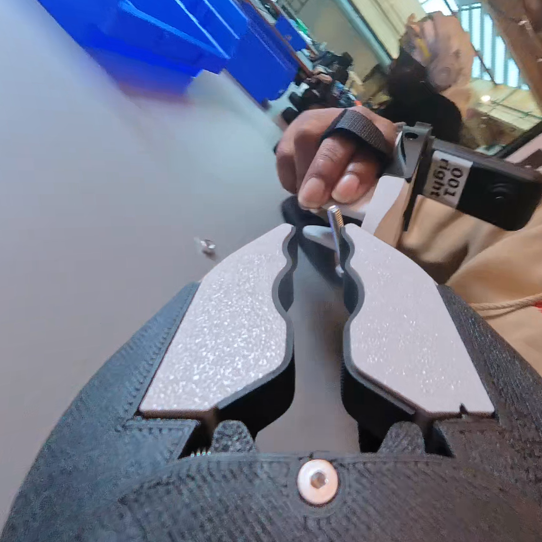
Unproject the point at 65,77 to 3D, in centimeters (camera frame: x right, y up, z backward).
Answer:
(-14.5, 14.2, -26.3)

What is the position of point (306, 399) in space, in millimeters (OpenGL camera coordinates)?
(27, -86, -230)

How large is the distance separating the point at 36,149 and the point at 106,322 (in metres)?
0.110

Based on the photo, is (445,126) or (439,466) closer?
(439,466)

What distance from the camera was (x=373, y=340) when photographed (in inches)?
3.01

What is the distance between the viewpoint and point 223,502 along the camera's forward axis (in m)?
0.051

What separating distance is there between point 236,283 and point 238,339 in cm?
2.1

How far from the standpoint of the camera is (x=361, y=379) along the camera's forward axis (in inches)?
2.71

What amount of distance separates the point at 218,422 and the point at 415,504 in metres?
0.036

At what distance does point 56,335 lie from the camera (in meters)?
0.152

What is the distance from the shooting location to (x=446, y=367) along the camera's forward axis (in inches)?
2.68

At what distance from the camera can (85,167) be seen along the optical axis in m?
0.221

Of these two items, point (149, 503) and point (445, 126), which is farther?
point (445, 126)

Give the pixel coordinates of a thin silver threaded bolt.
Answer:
(335,228)

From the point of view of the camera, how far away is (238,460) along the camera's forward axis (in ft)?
0.182

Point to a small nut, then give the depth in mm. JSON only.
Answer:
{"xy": [206, 245], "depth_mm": 252}

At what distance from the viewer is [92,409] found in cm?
7.1

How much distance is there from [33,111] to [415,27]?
3.888ft
